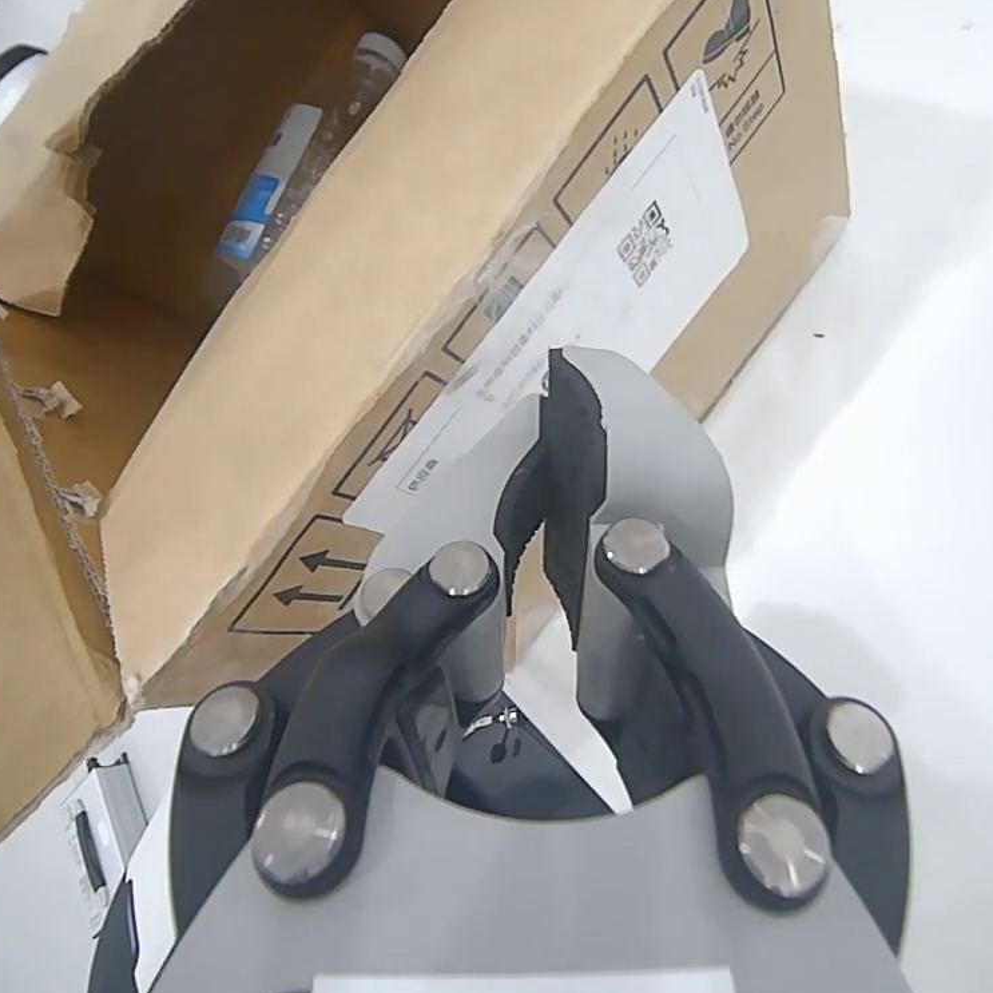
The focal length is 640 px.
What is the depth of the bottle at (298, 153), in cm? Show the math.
Actual size ~ 16.8 cm
Endpoints: (206, 280), (385, 36)
Apparent size = sqrt((385 - 206)**2 + (280 - 36)**2) = 303 px
Distance from the camera = focal length * actual size / apparent size = 640 * 16.8 / 303 = 35.5 cm
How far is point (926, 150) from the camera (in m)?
0.247
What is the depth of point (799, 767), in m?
0.062
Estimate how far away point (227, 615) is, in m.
0.132
